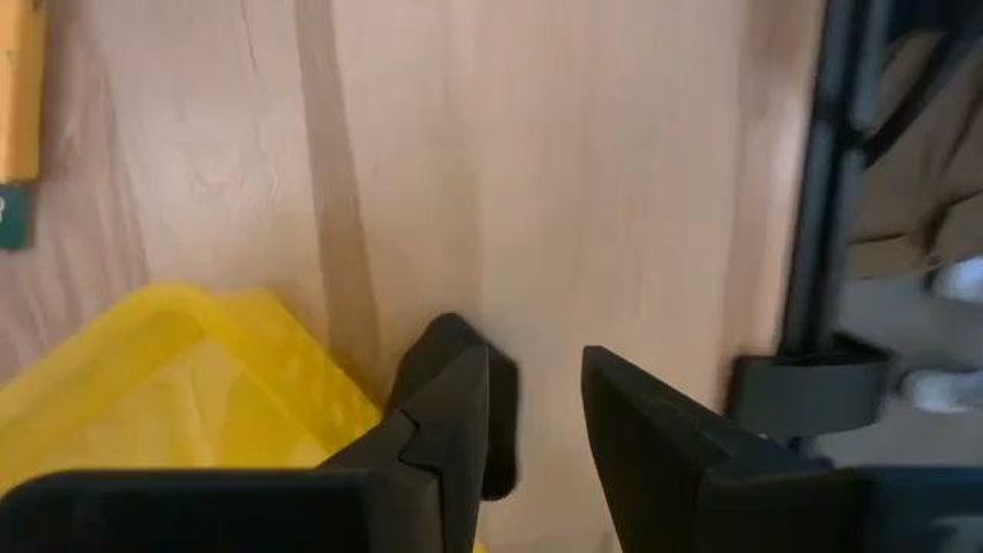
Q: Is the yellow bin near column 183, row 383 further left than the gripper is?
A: Yep
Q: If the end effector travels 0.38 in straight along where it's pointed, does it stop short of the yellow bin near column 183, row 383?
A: Yep
